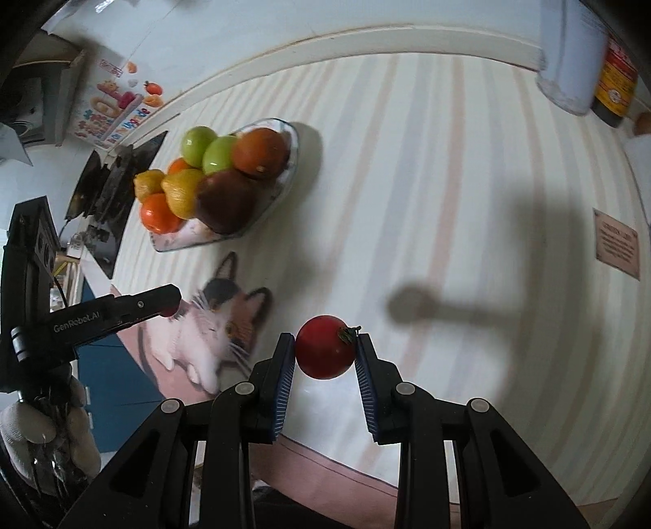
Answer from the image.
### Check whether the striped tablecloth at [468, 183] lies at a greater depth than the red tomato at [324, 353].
Yep

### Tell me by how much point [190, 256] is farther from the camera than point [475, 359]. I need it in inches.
6.0 in

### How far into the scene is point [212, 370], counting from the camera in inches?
9.9 in

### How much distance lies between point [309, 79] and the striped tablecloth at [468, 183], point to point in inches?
10.9 in

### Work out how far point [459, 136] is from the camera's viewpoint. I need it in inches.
7.3 in

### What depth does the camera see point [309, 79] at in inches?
11.3 in

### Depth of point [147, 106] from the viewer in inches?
18.2 in

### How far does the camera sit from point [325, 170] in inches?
9.4 in

